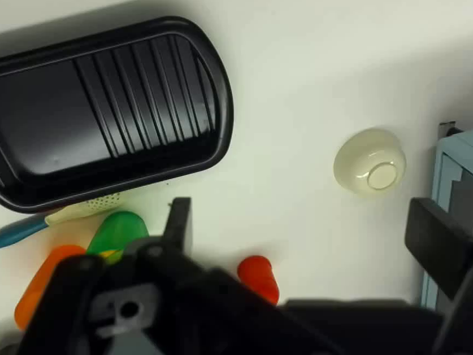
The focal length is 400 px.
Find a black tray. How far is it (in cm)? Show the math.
Position in the image: (82, 118)
Edge pixels: (69, 41), (107, 193)
Apparent span = √((107 - 69)² + (193 - 41)²) = 157 px
Physical span ≈ 15.1 cm
Depth = focal length · physical span / apparent span = 400 · 15.1 / 157 = 38.5 cm
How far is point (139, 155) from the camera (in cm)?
41.9
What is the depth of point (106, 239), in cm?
39.6
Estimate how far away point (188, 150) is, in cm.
41.7
